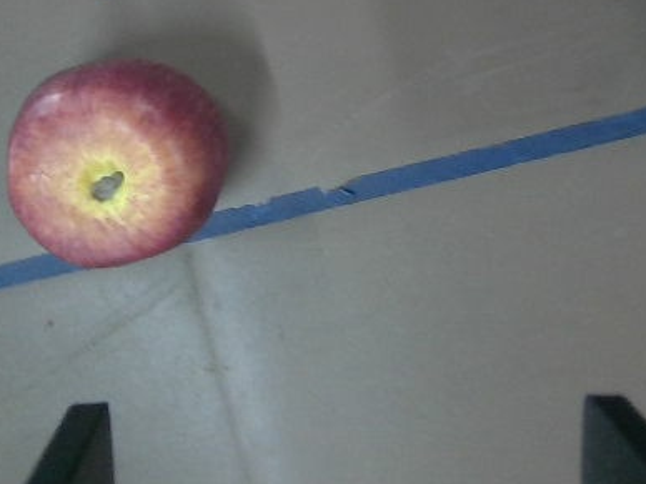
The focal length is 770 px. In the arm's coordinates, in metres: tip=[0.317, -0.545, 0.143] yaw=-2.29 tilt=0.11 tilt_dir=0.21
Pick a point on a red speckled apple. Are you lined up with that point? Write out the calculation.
Red speckled apple: at (117, 145)
Where the gripper would land: (348, 263)
Error right in the image ~ -0.073 m
Error up in the image ~ 0.052 m
Image right, in the arm's axes = (cos(yaw), sin(yaw)) = (cos(-2.29), sin(-2.29)) = (-0.659, -0.752)
Image up, in the arm's axes = (-sin(yaw), cos(yaw)) = (0.752, -0.659)
Move = error right * image right + error up * image up = -0.073 * (-0.659, -0.752) + 0.052 * (0.752, -0.659) = (0.087, 0.021) m
New position = tip + move = (0.317, -0.545) + (0.087, 0.021) = (0.404, -0.524) m
Length of the move = sqrt(0.087**2 + 0.021**2) = 0.089 m
Lined up (within 0.02 m)? 0.089 >= 0.02, so no
